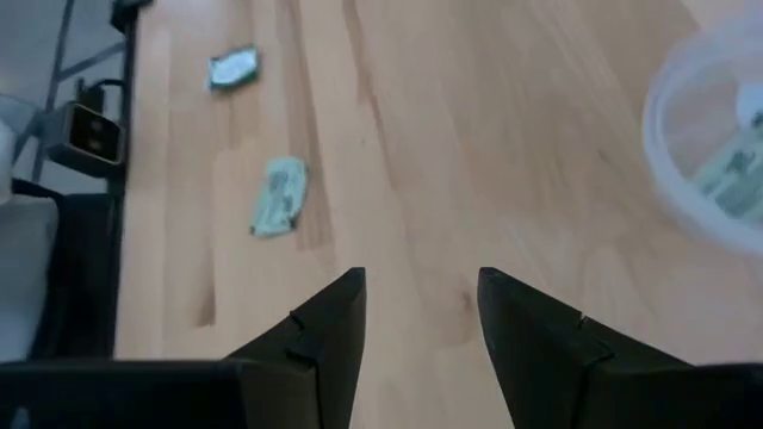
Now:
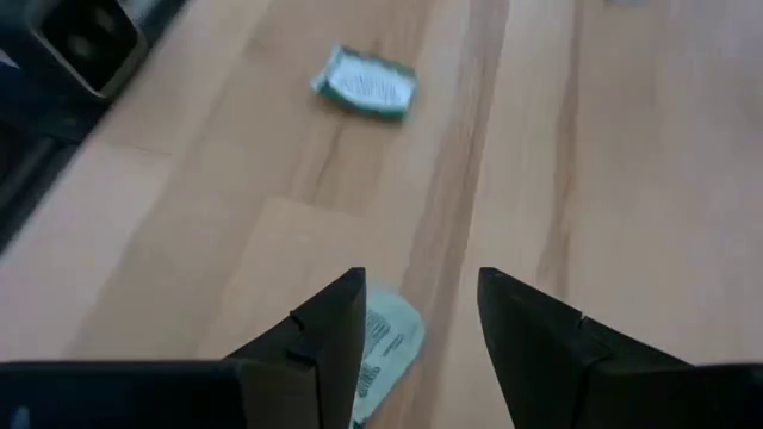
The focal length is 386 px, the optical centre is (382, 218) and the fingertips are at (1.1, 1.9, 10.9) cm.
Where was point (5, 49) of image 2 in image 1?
[57, 161]
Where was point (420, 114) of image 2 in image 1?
[267, 65]
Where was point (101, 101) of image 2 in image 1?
[119, 165]
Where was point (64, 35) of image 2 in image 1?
[85, 142]
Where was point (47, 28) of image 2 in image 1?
[74, 141]
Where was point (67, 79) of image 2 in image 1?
[97, 162]
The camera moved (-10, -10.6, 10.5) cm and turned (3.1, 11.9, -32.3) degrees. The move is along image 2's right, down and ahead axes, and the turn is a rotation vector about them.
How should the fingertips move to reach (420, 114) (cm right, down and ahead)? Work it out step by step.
Match in image 1: (267, 65)
Lens distortion: small
With the camera's turn undone = (267, 65) rotated by (-3.1, -11.9, 32.3) degrees = (283, 18)
Disparity in x = 283 - 420 = -137 px
Pixels from centre = 283 - 382 = -99 px
Depth = (focal length * move right - pixels from centre * move ahead) / disparity = (386 * (-10) - (-99) * 10.5) / (-137) = (-3860 - (-1039.5)) / (-137) = -2820.5 / (-137) = 20.6 cm
Right of the camera = (x - centre x) * depth / focal length = (420 - 382) * 20.6 / 386 = 2.0 cm
Down from the camera = (y - centre y) * depth / focal length = (114 - 218) * 20.6 / 386 = -5.6 cm
From the fingertips = (right, down, depth) - fingertips = (2.0, -5.6, 20.6) - (1.1, 1.9, 10.9) = (0.9, -7.5, 9.7) cm
Between the fingers? no
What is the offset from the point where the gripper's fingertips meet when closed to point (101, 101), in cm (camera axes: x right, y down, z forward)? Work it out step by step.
Match in image 1: (119, 165)
Lens distortion: small
With the camera's turn undone = (119, 165) rotated by (-3.1, -11.9, 32.3) degrees = (71, 2)
Disparity in y = 2 - 101 = -99 px
Pixels from centre = 2 - 218 = -216 px
Depth = (focal length * move down - pixels from centre * move ahead) / disparity = (386 * (-10.6) - (-216) * 10.5) / (-99) = (-4091.6 - (-2268)) / (-99) = -1823.6 / (-99) = 18.4 cm
Right of the camera ~ -13.6 cm
Down from the camera ~ -5.6 cm
From the fingertips = (right, down, depth) - fingertips = (-13.6, -5.6, 18.4) - (1.1, 1.9, 10.9) = (-14.7, -7.5, 7.5) cm
Between the fingers? no
